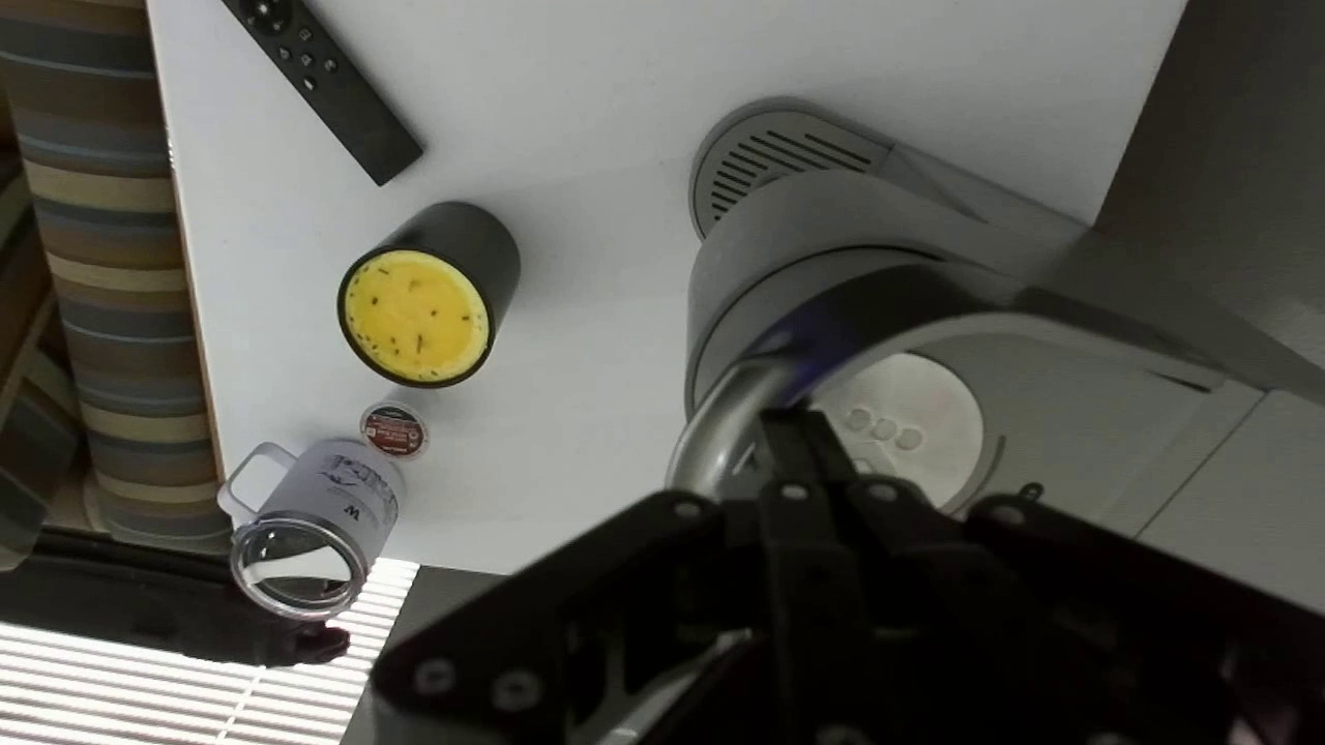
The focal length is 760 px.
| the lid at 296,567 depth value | 52.4 cm |
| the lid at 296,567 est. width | 8.8 cm |
